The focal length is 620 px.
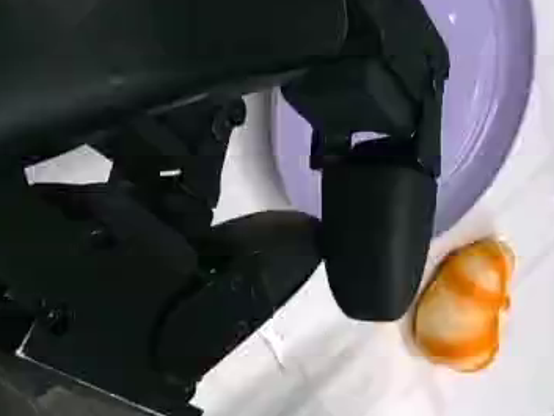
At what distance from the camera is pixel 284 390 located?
0.394 m

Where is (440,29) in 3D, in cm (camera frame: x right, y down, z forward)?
(9.4, -10.4, 35.0)

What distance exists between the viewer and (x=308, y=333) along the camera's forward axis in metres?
0.388

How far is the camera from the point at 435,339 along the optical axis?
0.426m

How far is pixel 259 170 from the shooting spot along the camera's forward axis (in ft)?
1.069

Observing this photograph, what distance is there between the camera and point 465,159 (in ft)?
1.289

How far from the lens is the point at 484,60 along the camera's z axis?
37.6cm

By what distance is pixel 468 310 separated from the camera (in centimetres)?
41.7

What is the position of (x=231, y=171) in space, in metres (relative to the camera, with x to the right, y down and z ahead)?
(-0.022, -0.018, 0.316)

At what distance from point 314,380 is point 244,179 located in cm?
15.8

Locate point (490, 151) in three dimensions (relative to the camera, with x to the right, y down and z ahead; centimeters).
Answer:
(13.9, -3.7, 39.2)

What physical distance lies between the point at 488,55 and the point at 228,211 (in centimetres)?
19.3

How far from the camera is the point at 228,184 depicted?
31.8 centimetres

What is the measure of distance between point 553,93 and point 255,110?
25.4 centimetres

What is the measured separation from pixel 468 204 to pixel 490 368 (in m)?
0.210

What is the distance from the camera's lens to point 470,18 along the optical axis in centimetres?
35.8
